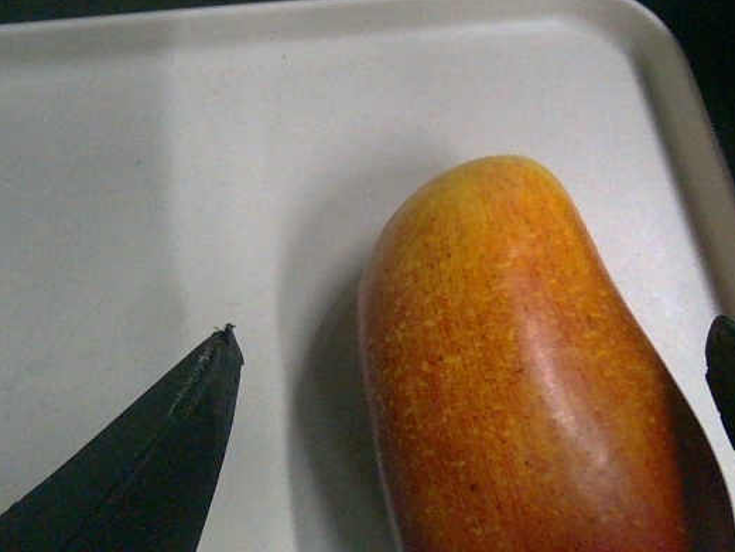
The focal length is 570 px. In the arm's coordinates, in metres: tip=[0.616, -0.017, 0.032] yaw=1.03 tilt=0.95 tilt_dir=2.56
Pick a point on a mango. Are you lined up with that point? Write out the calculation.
Mango: pixel (526, 368)
Where the gripper would land if it went straight down: (469, 352)
Gap right in the picture ≈ 0.008 m
Gap up in the picture ≈ -0.005 m
Picture right, in the arm's axes = (cos(yaw), sin(yaw)) = (cos(1.03), sin(1.03)) = (0.515, 0.857)
Picture up, in the arm's axes = (-sin(yaw), cos(yaw)) = (-0.857, 0.515)
Move = gap right * picture right + gap up * picture up = 0.008 * (0.515, 0.857) + (-0.005) * (-0.857, 0.515) = (0.008, 0.004) m
New position = tip + move = (0.616, -0.017) + (0.008, 0.004) = (0.624, -0.013) m
Distance to move = sqrt(0.008^2 + 0.004^2) = 0.009 m
Lined up (within 0.02 m)? 0.009 < 0.02, so yes
